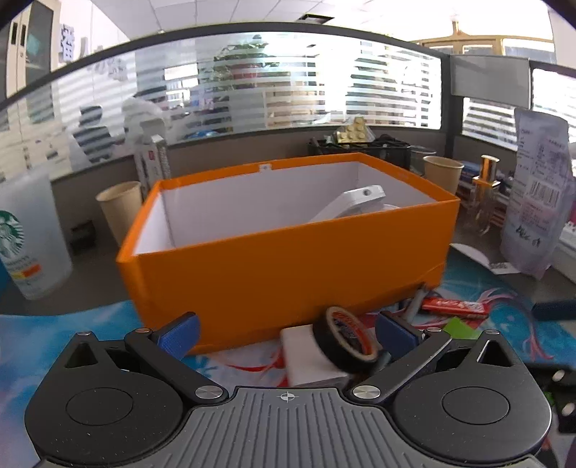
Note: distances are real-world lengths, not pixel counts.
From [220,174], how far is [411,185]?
0.767 ft

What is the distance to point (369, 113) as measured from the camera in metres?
0.512

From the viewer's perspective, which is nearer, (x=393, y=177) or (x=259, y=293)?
(x=259, y=293)

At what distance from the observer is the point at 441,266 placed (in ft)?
0.801

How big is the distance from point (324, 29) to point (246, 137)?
11.01 inches

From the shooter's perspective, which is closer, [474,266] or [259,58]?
[474,266]

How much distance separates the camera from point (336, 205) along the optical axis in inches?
10.61

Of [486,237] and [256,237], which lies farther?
[486,237]

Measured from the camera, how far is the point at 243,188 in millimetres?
345

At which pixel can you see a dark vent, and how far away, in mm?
(315, 18), 3438 mm

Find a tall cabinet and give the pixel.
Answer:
(25, 39)

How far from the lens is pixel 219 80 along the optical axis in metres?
0.402

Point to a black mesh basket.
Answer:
(365, 148)

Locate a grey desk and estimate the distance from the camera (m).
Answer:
[94,284], 0.300 m

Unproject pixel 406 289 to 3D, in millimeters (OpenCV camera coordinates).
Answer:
(113, 40, 240)

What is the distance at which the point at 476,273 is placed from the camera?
0.905 feet

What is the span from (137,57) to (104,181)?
9.47 inches

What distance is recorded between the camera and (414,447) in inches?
1.56

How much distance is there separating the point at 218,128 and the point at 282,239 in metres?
0.369

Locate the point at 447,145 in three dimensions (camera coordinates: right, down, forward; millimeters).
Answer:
(426, -276, 594)

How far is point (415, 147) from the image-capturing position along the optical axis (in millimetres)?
559
